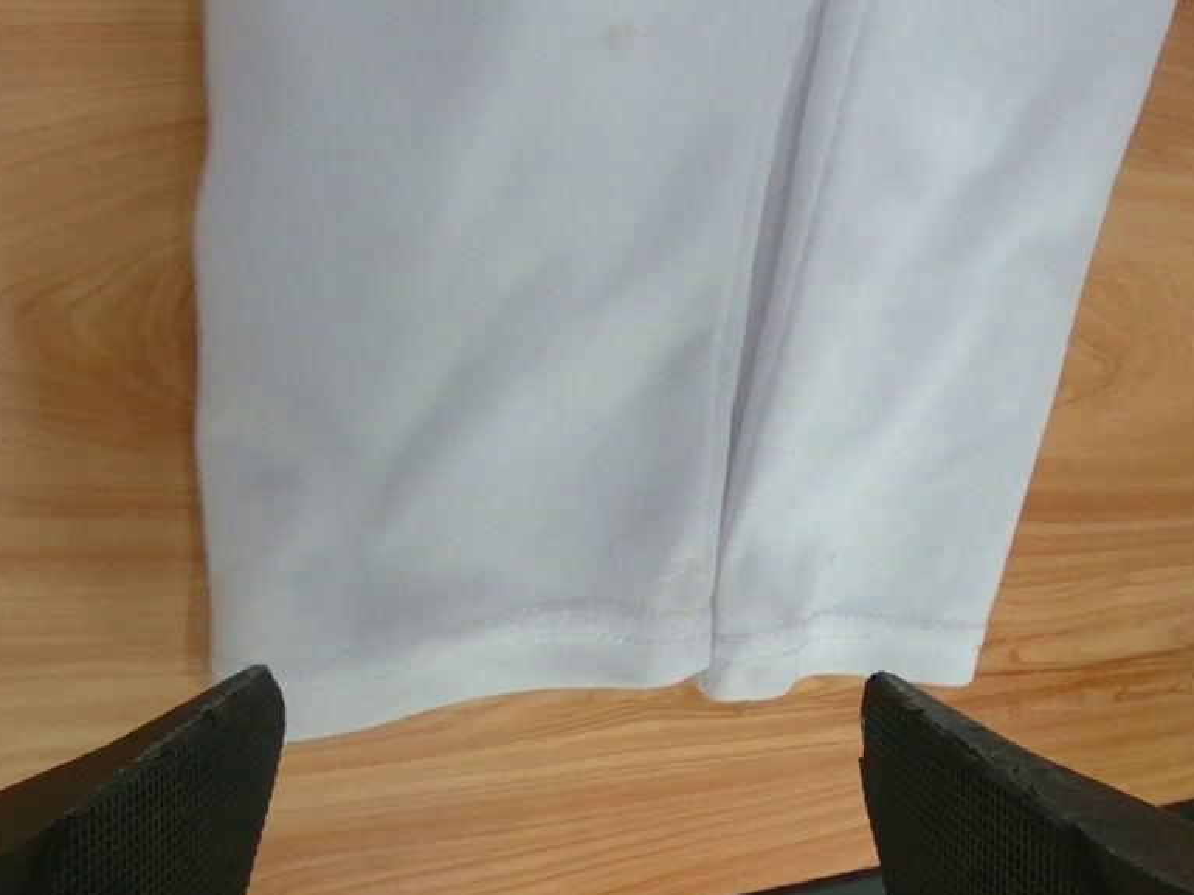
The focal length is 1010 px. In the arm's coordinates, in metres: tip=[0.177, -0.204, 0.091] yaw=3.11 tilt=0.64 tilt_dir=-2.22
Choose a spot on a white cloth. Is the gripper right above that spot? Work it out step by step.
White cloth: at (645, 250)
Where the gripper would land: (417, 521)
Gap right in the picture ≈ 0.053 m
Gap up in the picture ≈ 0.057 m
Picture right, in the arm's axes = (cos(yaw), sin(yaw)) = (cos(3.11), sin(3.11)) = (-1.000, 0.032)
Picture up, in the arm's axes = (-sin(yaw), cos(yaw)) = (-0.032, -1.000)
Move = gap right × picture right + gap up × picture up = 0.053 × (-1.000, 0.032) + 0.057 × (-0.032, -1.000) = (-0.055, -0.055) m
New position = tip + move = (0.177, -0.204) + (-0.055, -0.055) = (0.122, -0.259) m
Distance to move = √((-0.055)² + (-0.055)²) = 0.078 m
Lined up (within 0.02 m)? 0.078 ≥ 0.02, so no
